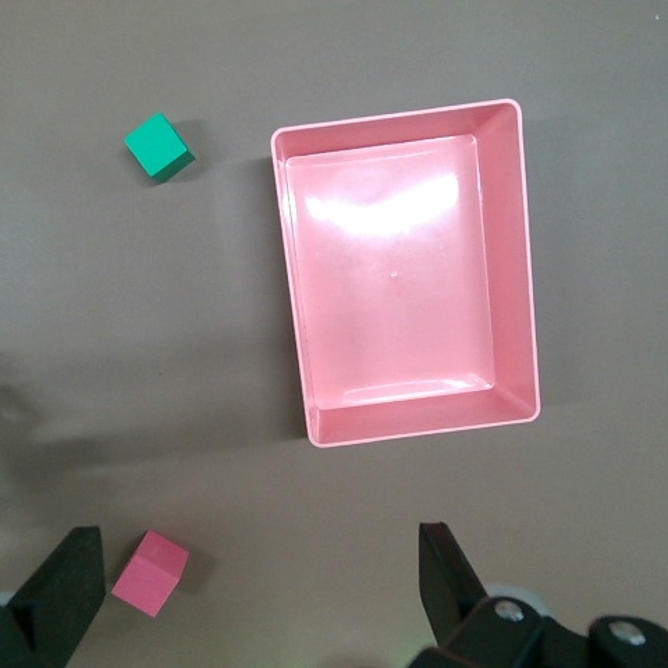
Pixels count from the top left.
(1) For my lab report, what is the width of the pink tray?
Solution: roughly 25.8 centimetres
